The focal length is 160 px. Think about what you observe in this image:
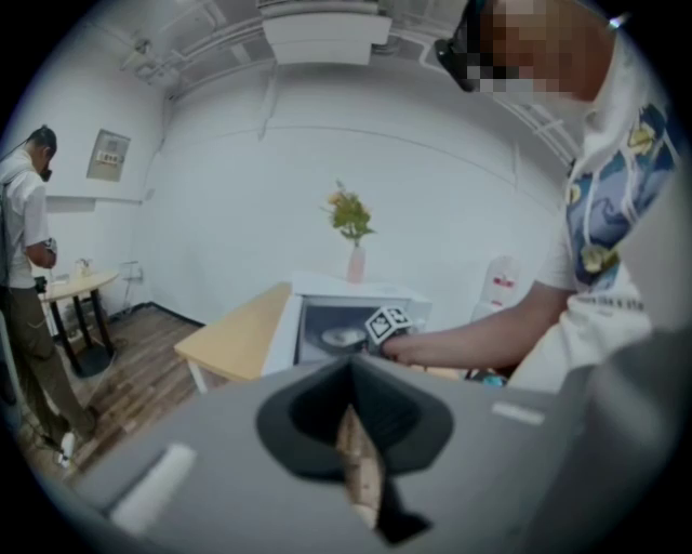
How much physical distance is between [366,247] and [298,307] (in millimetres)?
1001

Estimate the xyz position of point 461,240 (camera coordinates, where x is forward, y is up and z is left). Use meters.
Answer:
(1.212, 0.315, -0.963)

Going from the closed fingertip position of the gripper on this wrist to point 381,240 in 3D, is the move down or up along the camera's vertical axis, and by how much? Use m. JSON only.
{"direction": "up", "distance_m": 0.337}

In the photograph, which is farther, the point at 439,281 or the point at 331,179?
the point at 439,281

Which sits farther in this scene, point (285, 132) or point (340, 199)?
point (285, 132)

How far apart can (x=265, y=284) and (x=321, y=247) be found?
571 mm

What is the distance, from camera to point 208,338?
1.519 ft

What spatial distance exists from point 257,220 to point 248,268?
0.417m

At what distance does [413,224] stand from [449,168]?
2.081 feet

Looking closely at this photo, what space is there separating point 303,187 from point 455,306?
1.650 meters

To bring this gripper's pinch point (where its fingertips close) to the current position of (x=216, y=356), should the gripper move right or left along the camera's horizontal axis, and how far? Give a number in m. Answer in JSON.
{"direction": "left", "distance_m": 0.416}

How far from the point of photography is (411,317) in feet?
1.605

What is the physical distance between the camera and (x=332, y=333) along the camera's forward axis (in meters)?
0.560

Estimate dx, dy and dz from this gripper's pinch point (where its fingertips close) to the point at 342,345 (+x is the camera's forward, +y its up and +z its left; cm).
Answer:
(38.4, -16.3, 2.6)

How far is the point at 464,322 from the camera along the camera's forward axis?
1350mm

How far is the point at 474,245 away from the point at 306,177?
1.520 metres

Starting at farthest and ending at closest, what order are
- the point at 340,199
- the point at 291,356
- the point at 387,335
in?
the point at 340,199
the point at 387,335
the point at 291,356

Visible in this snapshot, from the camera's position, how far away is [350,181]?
45.24 inches

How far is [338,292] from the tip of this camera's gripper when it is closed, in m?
0.325

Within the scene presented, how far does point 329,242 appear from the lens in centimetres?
122.6

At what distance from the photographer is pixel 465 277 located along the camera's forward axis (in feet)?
4.156

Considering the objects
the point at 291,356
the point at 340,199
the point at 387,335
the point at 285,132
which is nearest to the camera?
the point at 291,356

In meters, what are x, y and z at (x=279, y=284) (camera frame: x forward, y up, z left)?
(1.233, -0.051, 0.541)

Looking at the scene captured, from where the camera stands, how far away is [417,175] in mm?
1132

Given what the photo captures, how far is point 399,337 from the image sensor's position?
14.19 inches

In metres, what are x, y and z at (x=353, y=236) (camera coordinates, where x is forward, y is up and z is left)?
(0.548, 0.141, -0.017)

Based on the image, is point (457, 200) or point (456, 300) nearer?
point (457, 200)
